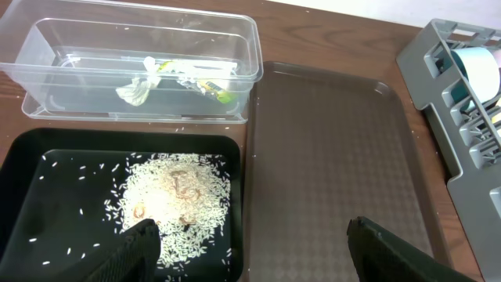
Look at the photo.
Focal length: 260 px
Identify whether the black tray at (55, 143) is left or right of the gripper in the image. Left.
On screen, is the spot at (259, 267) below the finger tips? Yes.
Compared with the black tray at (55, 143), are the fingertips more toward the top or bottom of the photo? Bottom.
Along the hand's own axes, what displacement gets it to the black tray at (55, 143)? Left: 0.262 m, down: 0.077 m and forward: 0.227 m.
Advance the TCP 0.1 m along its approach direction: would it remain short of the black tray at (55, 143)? Yes.
